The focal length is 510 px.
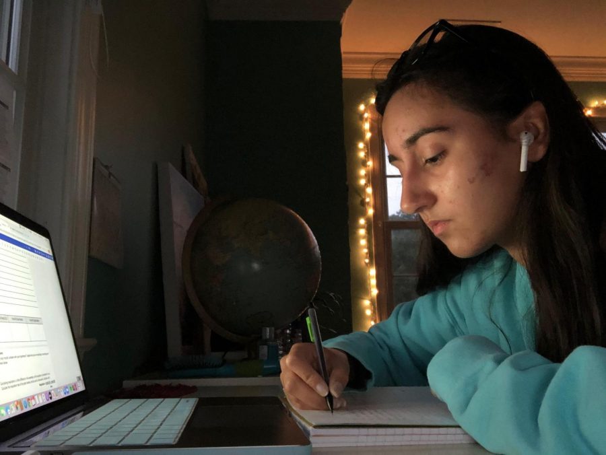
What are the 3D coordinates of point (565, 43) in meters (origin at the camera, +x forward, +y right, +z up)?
(3.93, 2.02, 1.42)

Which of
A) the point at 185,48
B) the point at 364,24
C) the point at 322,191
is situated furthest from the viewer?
the point at 364,24

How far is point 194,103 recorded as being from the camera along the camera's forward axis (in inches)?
91.7

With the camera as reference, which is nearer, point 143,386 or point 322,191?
point 143,386

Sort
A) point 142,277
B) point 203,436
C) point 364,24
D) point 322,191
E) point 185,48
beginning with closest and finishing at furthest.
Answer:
point 203,436 < point 142,277 < point 185,48 < point 322,191 < point 364,24

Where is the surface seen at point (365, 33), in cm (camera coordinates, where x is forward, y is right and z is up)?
(375, 46, 142)

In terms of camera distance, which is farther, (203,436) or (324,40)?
(324,40)

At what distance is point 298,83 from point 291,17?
394mm

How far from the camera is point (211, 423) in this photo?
58cm

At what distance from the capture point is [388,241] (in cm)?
391

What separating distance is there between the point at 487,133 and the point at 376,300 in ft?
9.92

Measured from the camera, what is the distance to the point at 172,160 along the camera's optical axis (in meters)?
1.75

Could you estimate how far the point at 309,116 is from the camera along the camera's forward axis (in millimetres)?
2834

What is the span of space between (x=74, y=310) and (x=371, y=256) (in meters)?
3.12

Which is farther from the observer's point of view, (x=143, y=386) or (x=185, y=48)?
(x=185, y=48)

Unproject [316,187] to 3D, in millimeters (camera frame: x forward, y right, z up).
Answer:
(2773, 71, 218)

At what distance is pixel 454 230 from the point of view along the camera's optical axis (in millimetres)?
852

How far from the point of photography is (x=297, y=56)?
289cm

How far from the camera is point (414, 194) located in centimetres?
83

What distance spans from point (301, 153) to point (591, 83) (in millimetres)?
2978

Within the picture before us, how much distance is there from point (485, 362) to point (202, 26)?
257cm

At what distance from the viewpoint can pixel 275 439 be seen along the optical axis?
0.49m

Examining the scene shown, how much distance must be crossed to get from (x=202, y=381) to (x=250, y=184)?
1.76 meters
